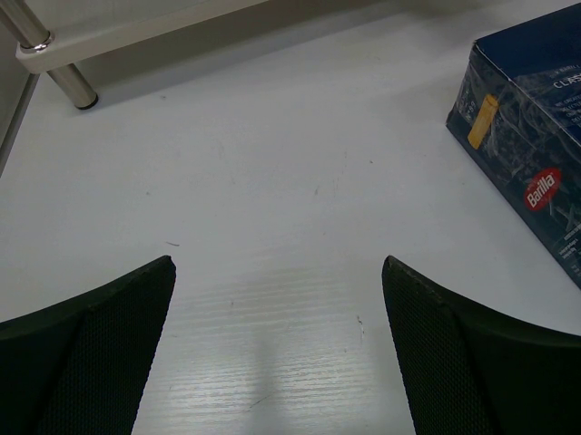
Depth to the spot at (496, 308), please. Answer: approximately 21.8 centimeters
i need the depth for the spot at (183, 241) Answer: approximately 27.4 centimeters
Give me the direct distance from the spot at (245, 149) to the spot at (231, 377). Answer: approximately 18.5 centimeters
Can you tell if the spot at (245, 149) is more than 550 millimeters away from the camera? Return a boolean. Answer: false
